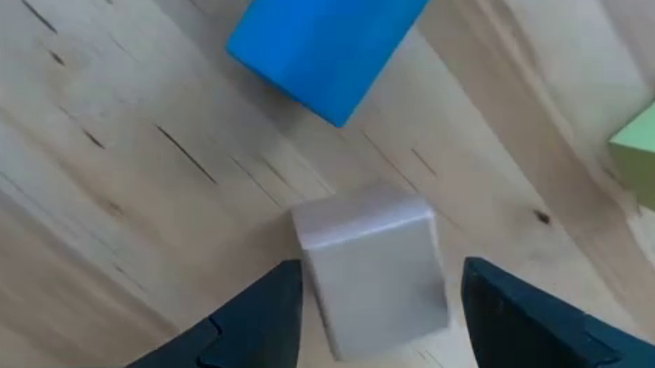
- Length of the straight line joining the blue bar at pixel column 343, row 11 and the plain wood cube at pixel column 371, row 276? Round it.
- 0.05 meters
- Length of the straight line joining the surface at column 336, row 254 and the surface at column 237, row 233? Round it.
- 0.04 meters
- Length of the straight line joining the surface at column 420, row 96 and the surface at column 57, row 310? Round it.
- 0.11 meters
